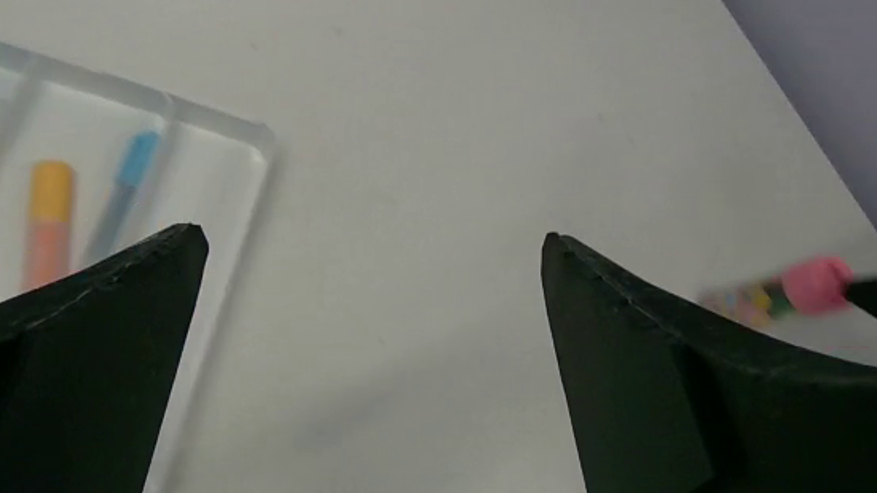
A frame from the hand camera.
**Which way should I jog the tool to line it up with the white divided tray at (55, 110), left or right?**
left

**Given the gripper's current pointing direction, how far ahead of the fingertips is the white divided tray at (55, 110)? Round it. Write numbers in words.**
twenty-four centimetres

**how far left or right do the fingers have to go to be in line with the light-blue marker at (141, 152)
Round it. Write numbers in words.**
eighteen centimetres to the left

**How far is it, along the gripper's heading, from the fingertips to the orange marker at (48, 246)? Round it. Write numbers in words.**
fourteen centimetres

**Along the approach axis only, how far from the fingertips to the light-blue marker at (141, 152)? Round it. Write numbers in words.**
twenty-two centimetres

